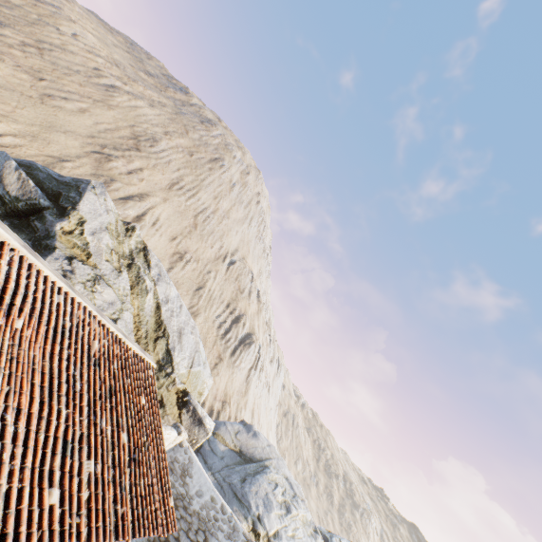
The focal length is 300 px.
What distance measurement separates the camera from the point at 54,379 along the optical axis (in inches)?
190

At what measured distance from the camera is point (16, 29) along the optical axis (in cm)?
3472

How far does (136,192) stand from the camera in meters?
37.5

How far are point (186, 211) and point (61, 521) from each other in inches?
1799

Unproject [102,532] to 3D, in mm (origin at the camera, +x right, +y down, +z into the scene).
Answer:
(-2536, 3948, 4572)

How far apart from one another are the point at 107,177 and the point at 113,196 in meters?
2.30

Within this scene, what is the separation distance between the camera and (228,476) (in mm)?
15061

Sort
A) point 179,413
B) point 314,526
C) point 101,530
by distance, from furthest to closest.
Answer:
point 314,526
point 179,413
point 101,530

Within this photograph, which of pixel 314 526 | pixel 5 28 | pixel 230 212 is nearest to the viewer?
pixel 314 526

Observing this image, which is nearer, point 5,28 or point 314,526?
point 314,526

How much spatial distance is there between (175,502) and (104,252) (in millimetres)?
11235

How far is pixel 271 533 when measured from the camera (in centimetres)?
1330

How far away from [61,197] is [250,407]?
113 feet

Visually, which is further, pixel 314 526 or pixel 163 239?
pixel 163 239

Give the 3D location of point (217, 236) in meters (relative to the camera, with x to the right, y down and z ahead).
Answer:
(-9.30, -5.91, 53.32)

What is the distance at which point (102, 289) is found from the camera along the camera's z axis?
1327 cm

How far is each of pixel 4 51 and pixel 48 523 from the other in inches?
1721

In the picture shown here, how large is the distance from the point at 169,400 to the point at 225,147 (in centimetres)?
6358

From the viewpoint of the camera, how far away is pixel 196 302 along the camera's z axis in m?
39.7

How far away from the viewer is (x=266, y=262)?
262ft

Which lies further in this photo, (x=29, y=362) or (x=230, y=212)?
(x=230, y=212)

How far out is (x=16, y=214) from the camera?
13.7 metres

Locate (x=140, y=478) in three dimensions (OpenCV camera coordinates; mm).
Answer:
(-2647, 4192, 6118)
